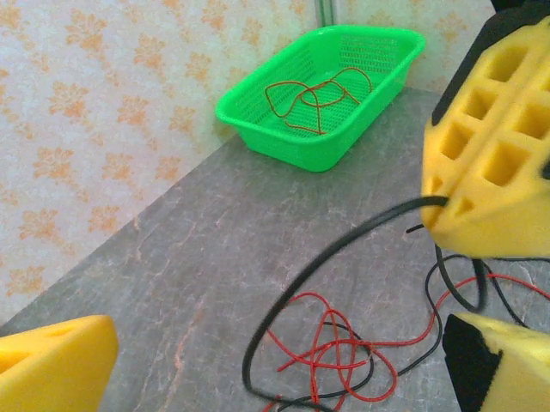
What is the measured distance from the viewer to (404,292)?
1.332 ft

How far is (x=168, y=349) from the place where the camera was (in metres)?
0.424

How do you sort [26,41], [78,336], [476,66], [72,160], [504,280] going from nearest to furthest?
[78,336]
[476,66]
[504,280]
[26,41]
[72,160]

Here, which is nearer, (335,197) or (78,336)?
(78,336)

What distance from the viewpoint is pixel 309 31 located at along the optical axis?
0.766 metres

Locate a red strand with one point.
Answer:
(309, 95)

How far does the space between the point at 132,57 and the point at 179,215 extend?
0.259 metres

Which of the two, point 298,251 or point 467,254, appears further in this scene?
point 298,251

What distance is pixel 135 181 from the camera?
589mm

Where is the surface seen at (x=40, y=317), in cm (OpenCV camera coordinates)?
(-34.8, 16.7, 50.7)

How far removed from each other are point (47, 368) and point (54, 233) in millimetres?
537

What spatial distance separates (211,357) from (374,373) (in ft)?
0.616

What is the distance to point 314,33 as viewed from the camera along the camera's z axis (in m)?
0.737

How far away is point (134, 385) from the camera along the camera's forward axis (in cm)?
40.4

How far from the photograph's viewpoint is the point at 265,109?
0.697m

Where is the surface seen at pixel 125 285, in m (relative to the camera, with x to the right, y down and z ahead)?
(-0.220, 0.119, 0.510)

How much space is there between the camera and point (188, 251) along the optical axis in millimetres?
527

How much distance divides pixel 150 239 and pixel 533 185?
0.553 m
